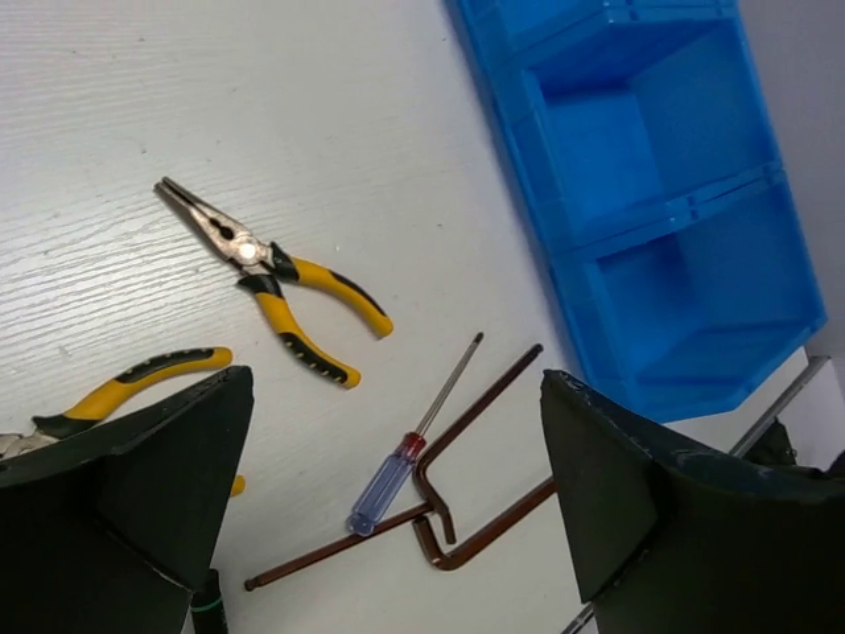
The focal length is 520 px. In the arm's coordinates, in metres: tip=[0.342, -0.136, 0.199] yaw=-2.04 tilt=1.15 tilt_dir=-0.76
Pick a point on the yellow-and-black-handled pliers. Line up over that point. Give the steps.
Yellow-and-black-handled pliers: at (262, 263)
Where the gripper would land: (235, 398)
Error right in the picture ~ 0.008 m
Error up in the picture ~ 0.080 m
Picture right, in the arm's axes = (cos(yaw), sin(yaw)) = (cos(-2.04), sin(-2.04)) = (-0.452, -0.892)
Picture up, in the arm's axes = (-sin(yaw), cos(yaw)) = (0.892, -0.452)
Move = error right * picture right + error up * picture up = 0.008 * (-0.452, -0.892) + 0.080 * (0.892, -0.452) = (0.068, -0.043) m
Target = tip + move = (0.342, -0.136) + (0.068, -0.043) = (0.410, -0.179) m
Length of the move = sqrt(0.068**2 + (-0.043)**2) = 0.080 m
Lined up to begin with (within 0.02 m)? 0.080 >= 0.02, so no
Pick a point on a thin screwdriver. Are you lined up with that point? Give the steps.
Thin screwdriver: at (376, 498)
Where the gripper would land: (235, 398)
Error right in the picture ~ 0.091 m
Error up in the picture ~ -0.062 m
Picture right, in the arm's axes = (cos(yaw), sin(yaw)) = (cos(-2.04), sin(-2.04)) = (-0.452, -0.892)
Picture up, in the arm's axes = (-sin(yaw), cos(yaw)) = (0.892, -0.452)
Move = error right * picture right + error up * picture up = 0.091 * (-0.452, -0.892) + (-0.062) * (0.892, -0.452) = (-0.096, -0.053) m
Target = tip + move = (0.342, -0.136) + (-0.096, -0.053) = (0.246, -0.189) m
Length of the move = sqrt((-0.096)**2 + (-0.053)**2) = 0.110 m
Lined up (within 0.02 m)? 0.110 >= 0.02, so no
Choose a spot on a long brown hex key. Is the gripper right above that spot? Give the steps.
Long brown hex key: at (446, 562)
Where the gripper would land: (235, 398)
Error right in the picture ~ 0.151 m
Error up in the picture ~ -0.110 m
Picture right, in the arm's axes = (cos(yaw), sin(yaw)) = (cos(-2.04), sin(-2.04)) = (-0.452, -0.892)
Picture up, in the arm's axes = (-sin(yaw), cos(yaw)) = (0.892, -0.452)
Move = error right * picture right + error up * picture up = 0.151 * (-0.452, -0.892) + (-0.110) * (0.892, -0.452) = (-0.166, -0.085) m
Target = tip + move = (0.342, -0.136) + (-0.166, -0.085) = (0.176, -0.221) m
Length of the move = sqrt((-0.166)**2 + (-0.085)**2) = 0.186 m
Lined up (within 0.02 m)? 0.186 >= 0.02, so no
